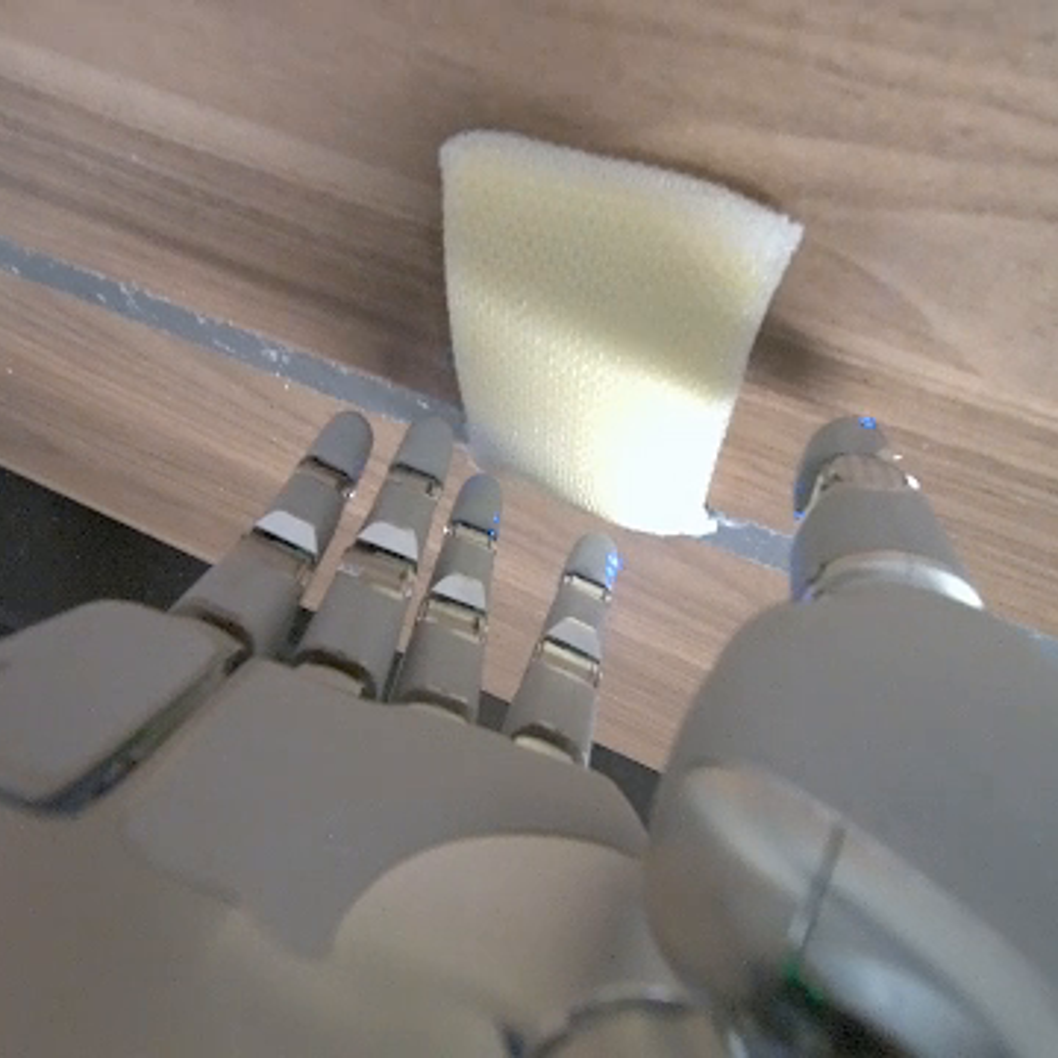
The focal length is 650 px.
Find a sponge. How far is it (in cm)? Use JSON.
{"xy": [606, 324], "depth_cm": 14.4}
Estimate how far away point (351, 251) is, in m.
0.18
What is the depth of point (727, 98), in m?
0.12
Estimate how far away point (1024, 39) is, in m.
0.10
